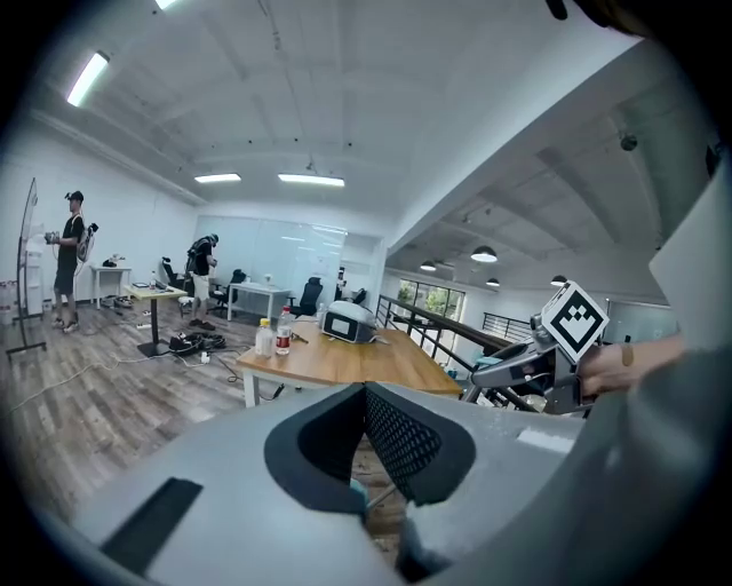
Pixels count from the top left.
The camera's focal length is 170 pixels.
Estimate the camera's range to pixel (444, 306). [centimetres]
672.3 cm
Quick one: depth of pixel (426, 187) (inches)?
82.1 in
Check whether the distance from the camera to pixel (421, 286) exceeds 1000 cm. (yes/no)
no
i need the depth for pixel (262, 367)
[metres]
0.619 m
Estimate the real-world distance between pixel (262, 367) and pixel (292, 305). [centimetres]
321.1 cm
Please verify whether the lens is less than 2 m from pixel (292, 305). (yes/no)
no
